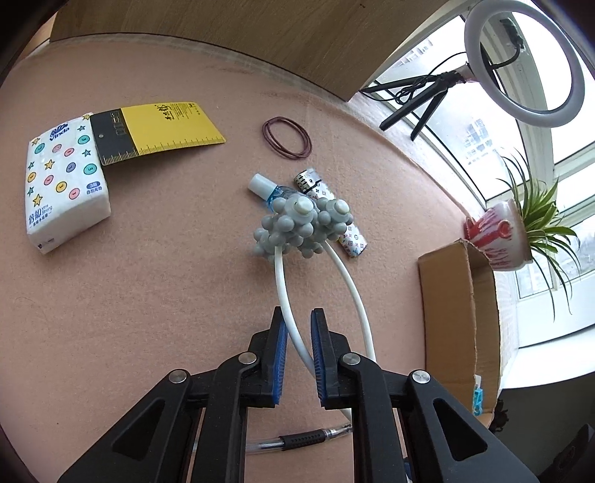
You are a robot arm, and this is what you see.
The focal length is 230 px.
What distance separates point (204,367) from the camera? No need to be exact.
11 cm
What distance separates point (459,165) from the camera? No need to be exact.
61 cm
What distance separates point (163,272) from the camera? No need to be exact.
11 cm
What distance separates point (317,237) from the camera? No need to be exact.
12 cm
What distance separates point (401,264) from the camera? No need to be exact.
23 cm
What distance separates point (179,317) from the camera? No need to be exact.
11 cm
I'd like the distance from the camera to point (421,100). No need to be exact.
29 cm
